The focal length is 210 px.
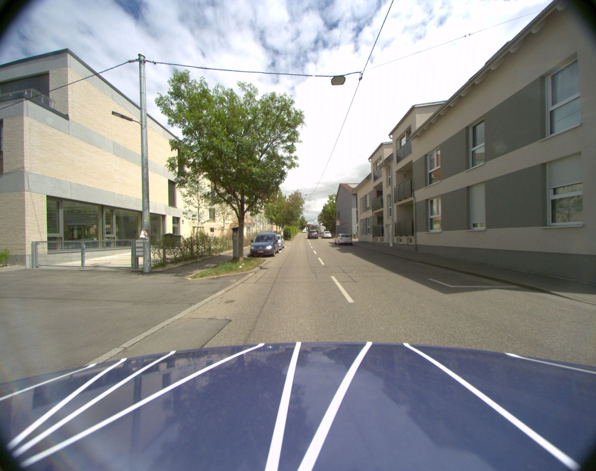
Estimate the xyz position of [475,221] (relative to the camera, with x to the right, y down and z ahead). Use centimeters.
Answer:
(834, -76, 992)

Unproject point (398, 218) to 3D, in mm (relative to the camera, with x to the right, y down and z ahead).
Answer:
(8424, -1647, 17741)

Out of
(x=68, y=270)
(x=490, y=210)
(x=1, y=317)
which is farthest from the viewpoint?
(x=68, y=270)

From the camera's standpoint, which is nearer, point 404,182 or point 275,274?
point 275,274

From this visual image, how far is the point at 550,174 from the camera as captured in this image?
22.6 ft

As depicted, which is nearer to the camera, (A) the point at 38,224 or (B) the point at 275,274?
(B) the point at 275,274

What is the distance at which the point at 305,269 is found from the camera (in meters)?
10.1

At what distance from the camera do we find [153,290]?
6502mm

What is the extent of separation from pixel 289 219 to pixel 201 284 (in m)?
35.2

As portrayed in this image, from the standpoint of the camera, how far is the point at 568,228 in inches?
254

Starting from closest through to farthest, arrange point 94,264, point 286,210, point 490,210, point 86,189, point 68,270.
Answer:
1. point 490,210
2. point 68,270
3. point 94,264
4. point 86,189
5. point 286,210

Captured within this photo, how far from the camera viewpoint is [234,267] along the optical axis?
32.7ft

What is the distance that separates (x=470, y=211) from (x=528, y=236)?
2892 mm

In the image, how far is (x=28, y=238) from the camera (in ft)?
32.2

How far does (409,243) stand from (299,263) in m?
9.34

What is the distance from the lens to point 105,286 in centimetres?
694

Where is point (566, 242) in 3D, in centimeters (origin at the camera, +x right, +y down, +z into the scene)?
(809, 13, 634)

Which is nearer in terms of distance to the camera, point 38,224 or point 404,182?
point 38,224

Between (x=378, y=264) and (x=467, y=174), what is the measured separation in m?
6.06

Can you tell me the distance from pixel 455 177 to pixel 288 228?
1128 inches

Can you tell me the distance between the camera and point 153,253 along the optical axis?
907cm

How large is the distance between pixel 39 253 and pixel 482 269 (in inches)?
802

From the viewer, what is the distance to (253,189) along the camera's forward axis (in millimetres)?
9249
